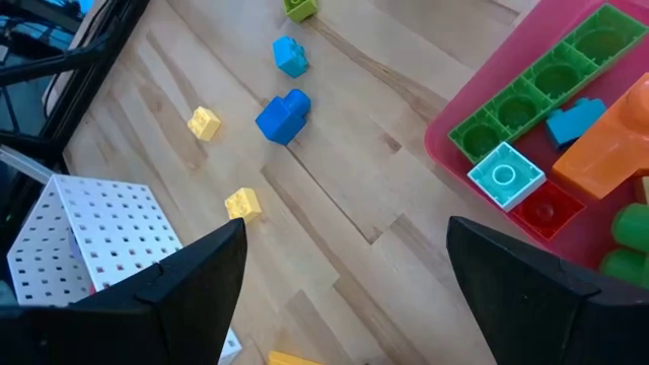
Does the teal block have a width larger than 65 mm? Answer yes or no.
No.
